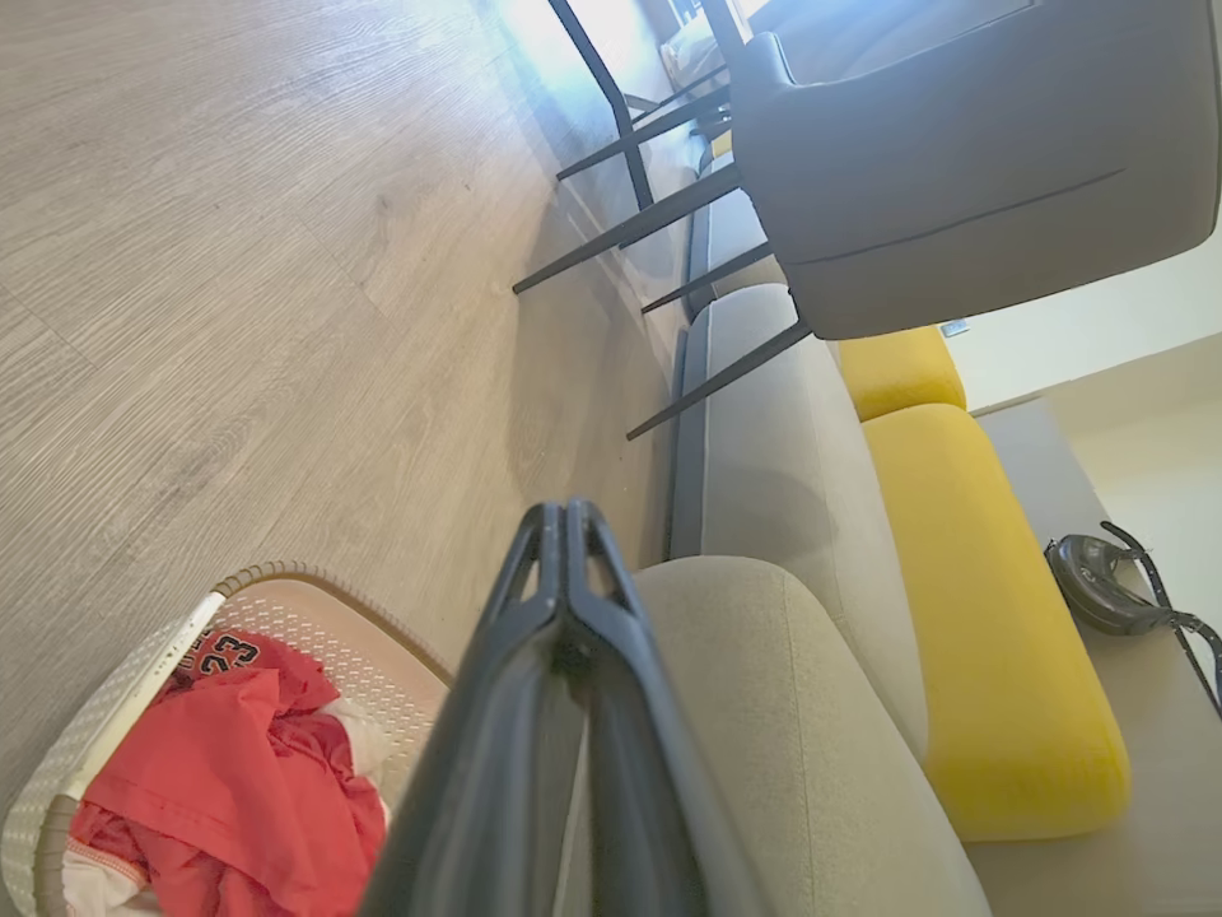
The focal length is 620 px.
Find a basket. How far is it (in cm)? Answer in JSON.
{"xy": [284, 603], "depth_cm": 42.3}
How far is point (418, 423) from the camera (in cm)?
75.8
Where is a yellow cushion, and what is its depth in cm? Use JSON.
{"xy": [1025, 766], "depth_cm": 117.2}
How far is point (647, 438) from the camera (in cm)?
134.3
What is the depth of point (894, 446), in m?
1.88
